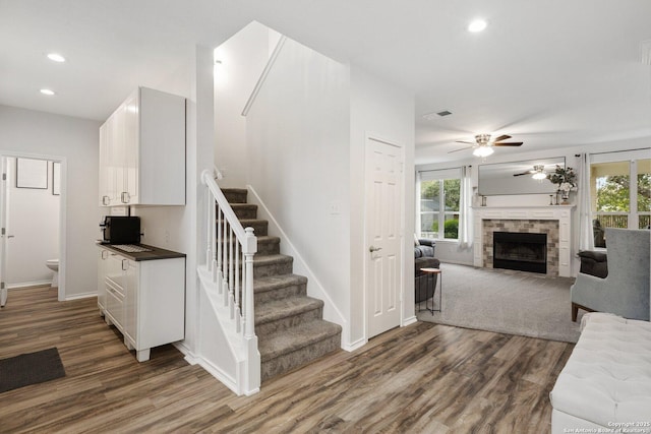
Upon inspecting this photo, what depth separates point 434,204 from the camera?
8.91 meters

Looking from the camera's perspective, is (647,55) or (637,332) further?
(647,55)

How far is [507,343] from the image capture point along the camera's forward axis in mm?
3217

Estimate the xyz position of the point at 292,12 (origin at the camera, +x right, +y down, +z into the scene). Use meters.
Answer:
(-0.23, -1.41, 2.26)

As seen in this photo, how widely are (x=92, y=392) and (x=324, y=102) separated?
3016 mm

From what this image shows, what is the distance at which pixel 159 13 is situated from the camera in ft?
7.56

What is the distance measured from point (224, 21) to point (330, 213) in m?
1.78

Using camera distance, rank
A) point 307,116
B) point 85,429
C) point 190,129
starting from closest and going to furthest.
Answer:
point 85,429 → point 190,129 → point 307,116

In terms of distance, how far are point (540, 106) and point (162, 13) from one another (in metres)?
4.47

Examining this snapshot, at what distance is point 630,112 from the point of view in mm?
4562

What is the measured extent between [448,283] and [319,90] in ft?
14.1

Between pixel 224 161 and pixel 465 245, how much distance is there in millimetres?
6290

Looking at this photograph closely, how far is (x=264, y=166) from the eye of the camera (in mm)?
4059

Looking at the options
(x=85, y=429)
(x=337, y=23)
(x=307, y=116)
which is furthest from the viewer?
(x=307, y=116)

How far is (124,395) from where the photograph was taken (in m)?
2.25

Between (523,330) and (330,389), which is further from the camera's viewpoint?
(523,330)

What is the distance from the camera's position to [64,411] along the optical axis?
2084 mm

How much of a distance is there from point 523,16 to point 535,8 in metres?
0.10

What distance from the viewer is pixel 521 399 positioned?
87.4 inches

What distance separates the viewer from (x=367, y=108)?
317 centimetres

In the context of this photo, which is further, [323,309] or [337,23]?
[323,309]

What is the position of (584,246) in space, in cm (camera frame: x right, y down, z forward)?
(509, 58, 643)

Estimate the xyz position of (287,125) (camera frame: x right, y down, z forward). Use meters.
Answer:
(-0.43, -1.03, 3.69)
